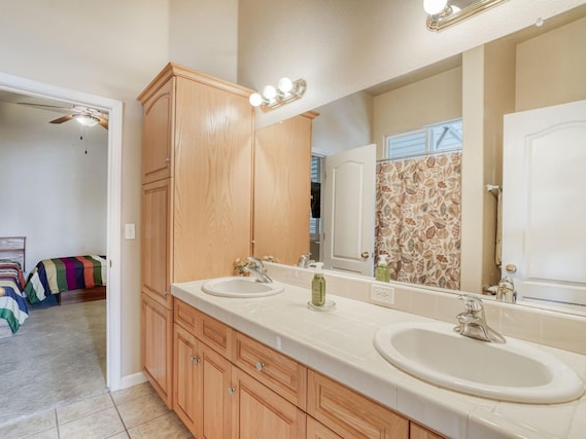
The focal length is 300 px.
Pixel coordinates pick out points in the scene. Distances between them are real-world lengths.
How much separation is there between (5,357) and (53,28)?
9.29ft

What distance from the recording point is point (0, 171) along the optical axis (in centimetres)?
463

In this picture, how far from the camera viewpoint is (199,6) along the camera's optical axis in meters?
2.42

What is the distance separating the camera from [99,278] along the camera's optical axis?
456 centimetres

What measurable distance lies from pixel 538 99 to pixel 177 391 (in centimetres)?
221

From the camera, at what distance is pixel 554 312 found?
3.23 feet

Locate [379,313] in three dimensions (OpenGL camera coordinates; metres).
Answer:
(0.37, -0.40, -1.31)

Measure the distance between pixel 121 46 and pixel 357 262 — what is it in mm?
2248

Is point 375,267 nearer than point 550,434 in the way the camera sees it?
No

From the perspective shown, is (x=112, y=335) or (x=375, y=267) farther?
(x=112, y=335)

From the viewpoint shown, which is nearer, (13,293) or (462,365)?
(462,365)

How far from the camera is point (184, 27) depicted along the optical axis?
2.39 metres

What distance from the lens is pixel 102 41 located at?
2.11m

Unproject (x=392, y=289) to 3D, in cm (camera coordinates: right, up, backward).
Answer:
(45, -31, -137)

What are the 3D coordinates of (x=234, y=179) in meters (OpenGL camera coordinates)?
(-0.40, 0.28, -2.09)

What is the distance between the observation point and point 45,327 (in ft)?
11.6

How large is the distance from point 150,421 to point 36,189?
15.9 ft

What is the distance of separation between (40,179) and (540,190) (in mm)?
6416

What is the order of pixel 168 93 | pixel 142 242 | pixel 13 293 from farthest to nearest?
pixel 13 293 > pixel 142 242 > pixel 168 93

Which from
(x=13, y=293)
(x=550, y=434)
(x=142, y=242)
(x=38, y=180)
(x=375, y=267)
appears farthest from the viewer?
(x=38, y=180)

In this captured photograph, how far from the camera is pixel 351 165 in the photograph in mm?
1643

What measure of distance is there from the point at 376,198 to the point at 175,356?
1466 millimetres

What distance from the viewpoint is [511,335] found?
3.43 feet
